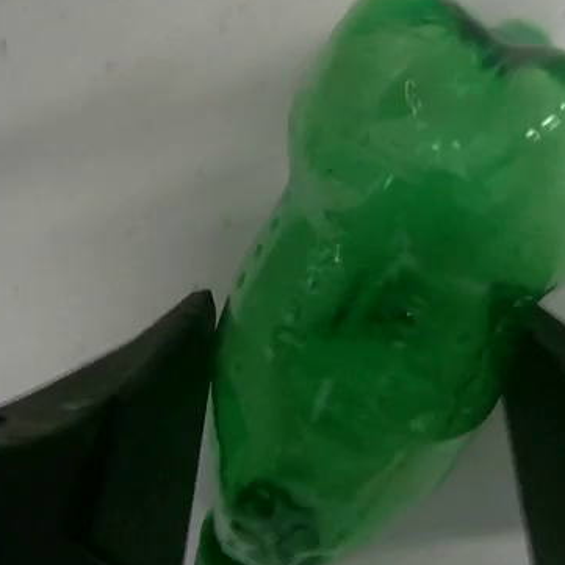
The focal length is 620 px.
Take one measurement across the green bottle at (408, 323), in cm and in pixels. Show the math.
Actual size ≈ 5.4 cm
Endpoints: (252, 252), (508, 370)
Size in the image = √((508 - 252)² + (370 - 252)²) = 282 px
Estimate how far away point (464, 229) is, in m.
0.10
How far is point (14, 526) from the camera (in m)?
0.06
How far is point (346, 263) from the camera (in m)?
0.10
